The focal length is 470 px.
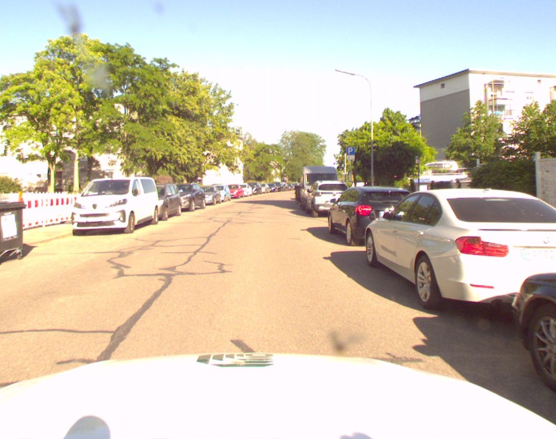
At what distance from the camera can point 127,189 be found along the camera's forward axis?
1513 cm

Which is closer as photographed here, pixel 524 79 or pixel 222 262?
pixel 222 262

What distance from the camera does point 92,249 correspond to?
36.2 ft

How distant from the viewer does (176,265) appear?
8690 millimetres

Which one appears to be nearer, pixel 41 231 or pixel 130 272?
pixel 130 272

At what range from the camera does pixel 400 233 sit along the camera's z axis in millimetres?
6929

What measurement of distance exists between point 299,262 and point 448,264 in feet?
12.4

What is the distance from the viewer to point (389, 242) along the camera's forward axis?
24.2 ft

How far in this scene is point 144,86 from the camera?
3338 cm

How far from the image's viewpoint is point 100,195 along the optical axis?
14608 millimetres

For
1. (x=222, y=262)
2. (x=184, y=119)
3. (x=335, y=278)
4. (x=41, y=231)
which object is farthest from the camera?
(x=184, y=119)

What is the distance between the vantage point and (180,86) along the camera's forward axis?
177ft

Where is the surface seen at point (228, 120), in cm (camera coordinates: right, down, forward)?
(-741, -1401, 6540)

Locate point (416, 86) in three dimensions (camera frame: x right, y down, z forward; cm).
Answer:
(2175, -2121, 7585)

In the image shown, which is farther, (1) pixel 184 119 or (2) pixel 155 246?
(1) pixel 184 119

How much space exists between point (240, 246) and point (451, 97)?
66.7m

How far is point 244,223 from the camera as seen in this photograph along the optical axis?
17.5m

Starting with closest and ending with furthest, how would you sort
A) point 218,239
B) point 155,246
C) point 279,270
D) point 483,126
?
point 279,270 < point 155,246 < point 218,239 < point 483,126

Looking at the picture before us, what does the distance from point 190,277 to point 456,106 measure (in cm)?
6945

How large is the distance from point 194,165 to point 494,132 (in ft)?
123

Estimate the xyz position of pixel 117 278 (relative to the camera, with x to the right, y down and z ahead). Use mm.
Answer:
(-2599, 936, 7311)

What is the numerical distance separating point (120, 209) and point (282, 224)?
5.69m

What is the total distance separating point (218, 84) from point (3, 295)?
65.2 meters
